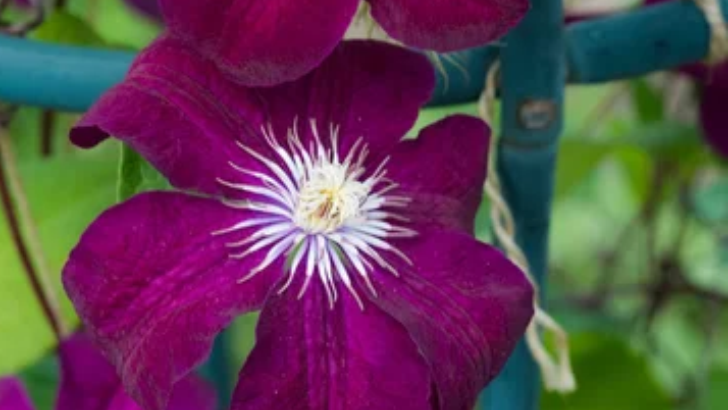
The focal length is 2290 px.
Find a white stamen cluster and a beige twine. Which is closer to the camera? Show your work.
White stamen cluster: pixel (319, 213), depth ≈ 54.4 cm
Beige twine: pixel (512, 249), depth ≈ 60.9 cm
Depths: 54.4 < 60.9
Answer: white stamen cluster
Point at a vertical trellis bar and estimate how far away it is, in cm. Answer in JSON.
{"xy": [523, 62], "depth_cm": 61.1}
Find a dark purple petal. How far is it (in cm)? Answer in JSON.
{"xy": [162, 288], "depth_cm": 53.2}
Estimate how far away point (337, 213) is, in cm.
54.5
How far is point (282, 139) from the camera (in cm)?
55.2
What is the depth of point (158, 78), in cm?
53.4
